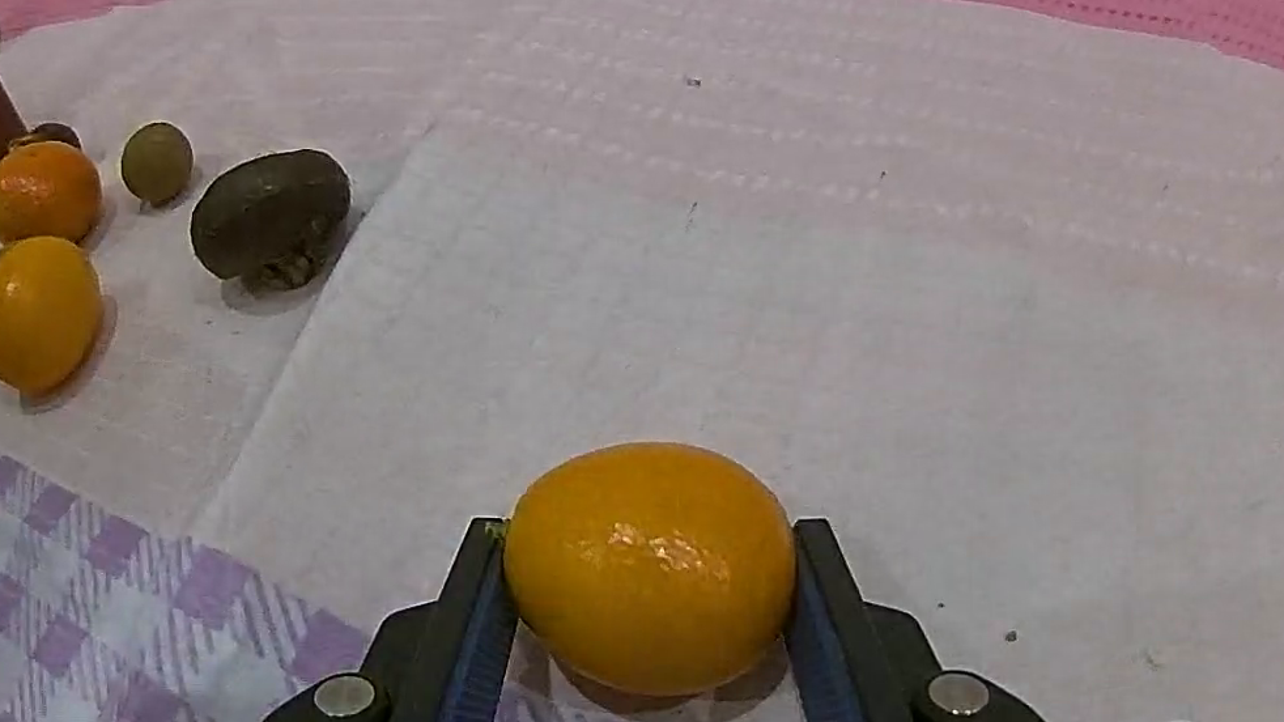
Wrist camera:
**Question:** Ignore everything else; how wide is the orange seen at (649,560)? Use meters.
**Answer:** That'd be about 0.038 m.

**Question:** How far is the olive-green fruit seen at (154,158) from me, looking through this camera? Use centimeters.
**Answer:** It's roughly 20.8 cm from the lens.

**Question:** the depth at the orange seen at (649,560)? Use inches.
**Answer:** The camera is 3.8 in from the orange seen at (649,560).

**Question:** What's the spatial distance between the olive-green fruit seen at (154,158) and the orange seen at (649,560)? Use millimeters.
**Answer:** It's about 204 mm.

